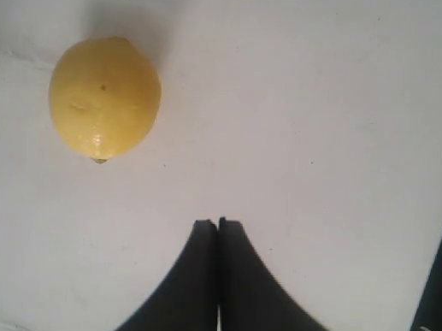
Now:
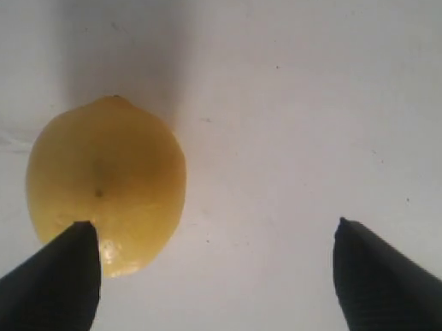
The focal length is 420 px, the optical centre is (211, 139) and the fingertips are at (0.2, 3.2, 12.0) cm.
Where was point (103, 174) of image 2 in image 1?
[107, 77]
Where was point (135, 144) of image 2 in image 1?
[132, 64]
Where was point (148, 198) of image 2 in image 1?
[134, 101]
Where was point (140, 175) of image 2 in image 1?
[132, 84]
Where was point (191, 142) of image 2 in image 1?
[168, 88]
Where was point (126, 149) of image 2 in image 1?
[125, 65]
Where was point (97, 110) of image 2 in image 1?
[109, 40]
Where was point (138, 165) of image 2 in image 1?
[131, 78]
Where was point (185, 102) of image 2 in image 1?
[169, 58]
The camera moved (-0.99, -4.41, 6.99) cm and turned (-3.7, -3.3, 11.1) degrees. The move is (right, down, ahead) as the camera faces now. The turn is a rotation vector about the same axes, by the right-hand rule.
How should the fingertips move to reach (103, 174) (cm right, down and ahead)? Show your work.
Same point in image 1: (107, 77)
Lens distortion: small
Corrected for the turn = (107, 77) rotated by (3.7, 3.3, -11.1) degrees = (119, 69)
Disparity in y = 69 - 174 = -105 px
Pixels from centre = 69 - 139 = -70 px
Depth = (focal length * move down - pixels from centre * move ahead) / disparity = (420 * (-4.41) - (-70) * 6.99) / (-105) = (-1852.2 - (-489.3)) / (-105) = -1362.9 / (-105) = 13.0 cm
Right of the camera = (x - centre x) * depth / focal length = (103 - 211) * 13.0 / 420 = -3.3 cm
Down from the camera = (y - centre y) * depth / focal length = (174 - 139) * 13.0 / 420 = 1.1 cm
From the fingertips = (right, down, depth) - fingertips = (-3.3, 1.1, 13.0) - (0.2, 3.2, 12.0) = (-3.5, -2.1, 1.0) cm
Between the fingers? no
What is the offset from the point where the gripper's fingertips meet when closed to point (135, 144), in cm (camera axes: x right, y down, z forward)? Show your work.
Same point in image 1: (132, 64)
Lens distortion: small
Corrected for the turn = (132, 64) rotated by (3.7, 3.3, -11.1) degrees = (140, 51)
Disparity in y = 51 - 144 = -93 px
Pixels from centre = 51 - 139 = -88 px
Depth = (focal length * move down - pixels from centre * move ahead) / disparity = (420 * (-4.41) - (-88) * 6.99) / (-93) = (-1852.2 - (-615.12)) / (-93) = -1237.08 / (-93) = 13.3 cm
Right of the camera = (x - centre x) * depth / focal length = (135 - 211) * 13.3 / 420 = -2.4 cm
Down from the camera = (y - centre y) * depth / focal length = (144 - 139) * 13.3 / 420 = 0.2 cm
From the fingertips = (right, down, depth) - fingertips = (-2.4, 0.2, 13.3) - (0.2, 3.2, 12.0) = (-2.6, -3.0, 1.3) cm
Between the fingers? no
